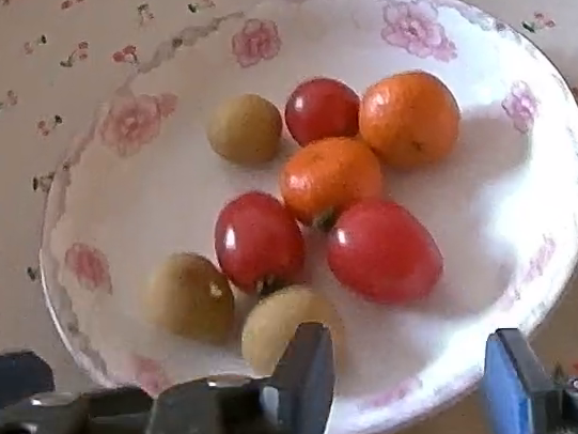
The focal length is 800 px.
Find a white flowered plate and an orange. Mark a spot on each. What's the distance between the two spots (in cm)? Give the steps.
White flowered plate: at (139, 191), depth ≈ 28.4 cm
Orange: at (411, 119), depth ≈ 26.7 cm
Difference across the image ≈ 10.4 cm
Depth difference = 28.4 - 26.7 = 1.7 cm
Distance = √(difference across the image² + depth difference²) = √(10.4² + 1.7²) = 10.5 cm
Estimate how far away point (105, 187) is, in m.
0.28
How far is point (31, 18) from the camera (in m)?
0.38
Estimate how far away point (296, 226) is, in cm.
25.1
